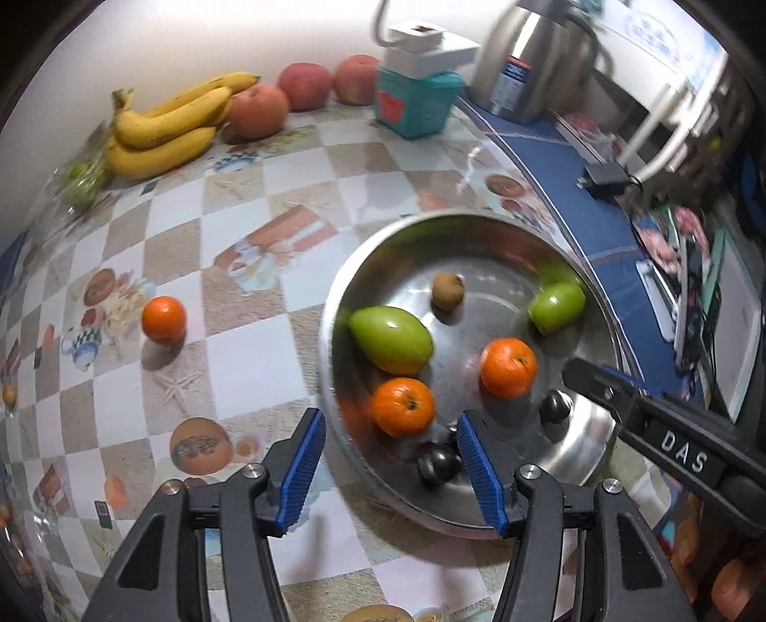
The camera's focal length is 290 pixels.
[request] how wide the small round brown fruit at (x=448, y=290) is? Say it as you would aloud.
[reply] one inch
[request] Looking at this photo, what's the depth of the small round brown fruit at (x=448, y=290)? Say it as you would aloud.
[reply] eight inches
